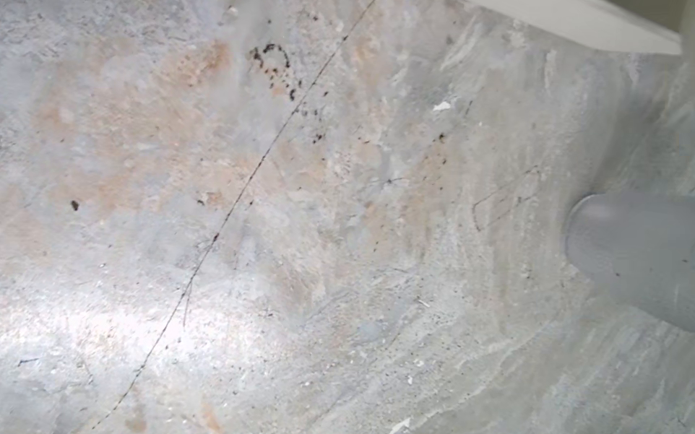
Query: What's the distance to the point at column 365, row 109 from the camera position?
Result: 0.270 metres
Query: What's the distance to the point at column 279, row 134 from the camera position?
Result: 0.246 metres
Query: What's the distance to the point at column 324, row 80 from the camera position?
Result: 0.252 metres
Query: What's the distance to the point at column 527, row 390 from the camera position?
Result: 0.416 metres
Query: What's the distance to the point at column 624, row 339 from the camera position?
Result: 0.466 metres
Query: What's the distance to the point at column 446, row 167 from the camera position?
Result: 0.311 metres
